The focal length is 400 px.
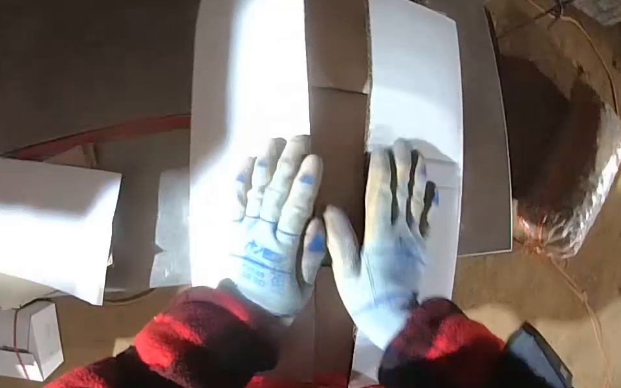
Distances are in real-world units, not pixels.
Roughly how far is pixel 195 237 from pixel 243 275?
82 millimetres

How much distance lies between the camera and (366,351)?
14.07 inches

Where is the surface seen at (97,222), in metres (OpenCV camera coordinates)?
(-0.288, 0.031, 0.486)

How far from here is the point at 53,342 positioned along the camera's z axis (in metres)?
1.159

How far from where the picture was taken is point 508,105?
140.0 cm

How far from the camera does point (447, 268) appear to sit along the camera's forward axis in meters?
0.388

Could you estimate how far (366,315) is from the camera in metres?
0.309

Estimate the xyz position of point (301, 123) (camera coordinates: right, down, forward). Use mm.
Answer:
(-6, -57, 318)

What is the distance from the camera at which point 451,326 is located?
28.9cm

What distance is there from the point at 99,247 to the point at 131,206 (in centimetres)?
7.4

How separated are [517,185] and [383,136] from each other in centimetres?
126.5

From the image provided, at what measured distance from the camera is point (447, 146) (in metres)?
0.388

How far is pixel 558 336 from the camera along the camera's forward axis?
1.479 m

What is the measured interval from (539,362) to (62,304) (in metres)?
1.463

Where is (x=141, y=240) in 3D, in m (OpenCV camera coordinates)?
(-0.237, 0.061, 0.524)

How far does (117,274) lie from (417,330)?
43.7cm

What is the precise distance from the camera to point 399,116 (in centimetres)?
35.6
